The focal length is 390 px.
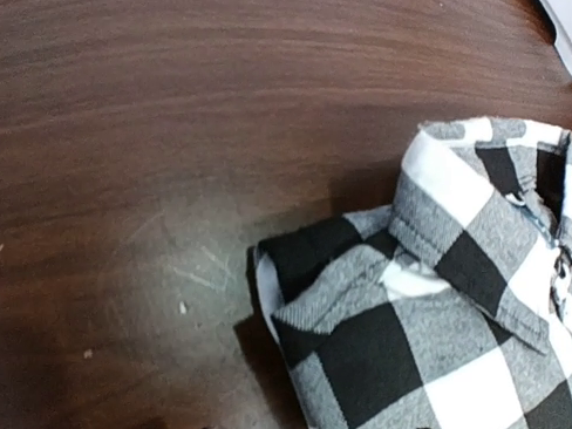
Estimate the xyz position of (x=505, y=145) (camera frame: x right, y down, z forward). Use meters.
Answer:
(0.119, -0.039, 0.190)

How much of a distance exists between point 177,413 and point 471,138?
0.172 m

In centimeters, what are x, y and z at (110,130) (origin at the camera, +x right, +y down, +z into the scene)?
(-7.0, -3.4, 14.4)

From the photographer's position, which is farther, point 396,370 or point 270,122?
point 270,122

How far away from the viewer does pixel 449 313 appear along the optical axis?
14.4cm

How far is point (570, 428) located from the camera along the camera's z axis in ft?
0.458

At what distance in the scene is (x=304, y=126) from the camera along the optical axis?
0.182m

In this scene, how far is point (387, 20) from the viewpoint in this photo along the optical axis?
0.235 m

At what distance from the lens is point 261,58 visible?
183 millimetres

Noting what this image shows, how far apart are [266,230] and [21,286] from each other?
0.320 ft

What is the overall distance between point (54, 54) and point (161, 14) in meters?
0.054

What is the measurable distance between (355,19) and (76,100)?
6.56 inches

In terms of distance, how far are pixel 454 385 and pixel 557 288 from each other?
3.15 inches

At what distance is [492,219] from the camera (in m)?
0.142

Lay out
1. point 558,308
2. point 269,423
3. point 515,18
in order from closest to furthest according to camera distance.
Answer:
point 269,423 < point 558,308 < point 515,18

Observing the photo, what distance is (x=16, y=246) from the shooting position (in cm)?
11.9

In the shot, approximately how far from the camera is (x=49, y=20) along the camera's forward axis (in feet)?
0.473

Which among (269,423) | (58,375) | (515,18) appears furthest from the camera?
(515,18)

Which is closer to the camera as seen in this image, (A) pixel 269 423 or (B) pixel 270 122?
(A) pixel 269 423

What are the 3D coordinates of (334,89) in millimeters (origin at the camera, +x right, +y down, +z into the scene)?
(24, -65, 196)

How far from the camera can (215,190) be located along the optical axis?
0.155 metres

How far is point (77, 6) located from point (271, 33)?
0.322ft
